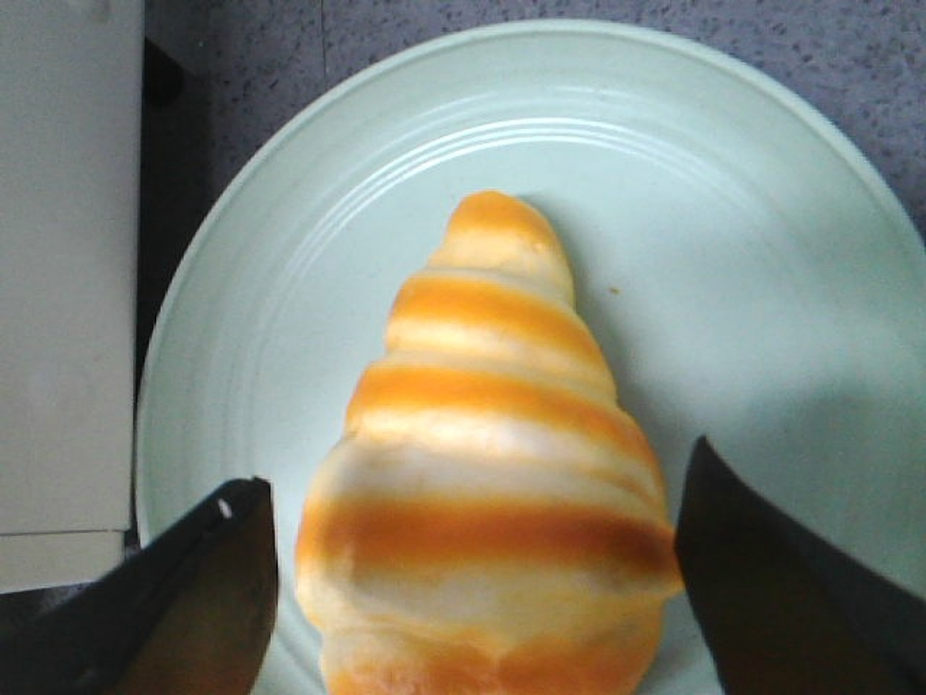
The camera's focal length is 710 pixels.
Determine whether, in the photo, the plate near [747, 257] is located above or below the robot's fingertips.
Above.
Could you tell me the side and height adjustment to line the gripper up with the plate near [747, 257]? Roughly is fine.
Right: 66 mm / up: 27 mm.
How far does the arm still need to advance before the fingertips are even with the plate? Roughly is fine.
71 mm.
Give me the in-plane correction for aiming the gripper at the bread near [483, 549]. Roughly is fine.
Right: 1 mm / down: 9 mm.
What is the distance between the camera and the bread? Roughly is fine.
125 mm.
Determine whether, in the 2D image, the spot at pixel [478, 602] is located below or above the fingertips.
Below.
